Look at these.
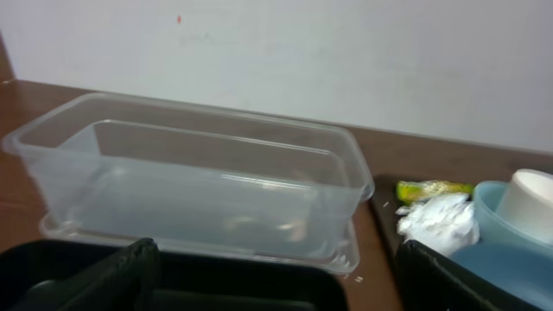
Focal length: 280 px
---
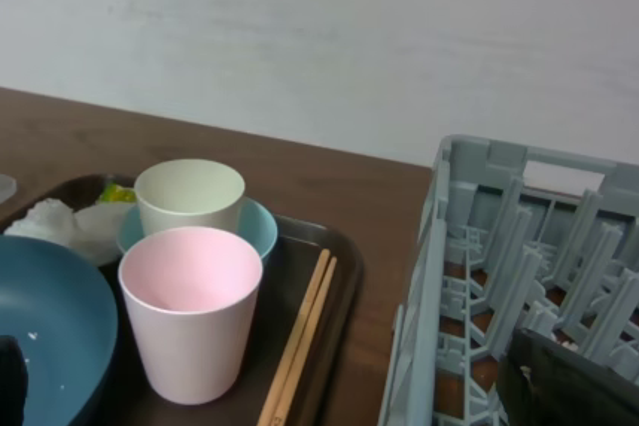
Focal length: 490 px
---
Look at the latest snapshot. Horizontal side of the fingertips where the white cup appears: left
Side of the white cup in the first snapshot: right.
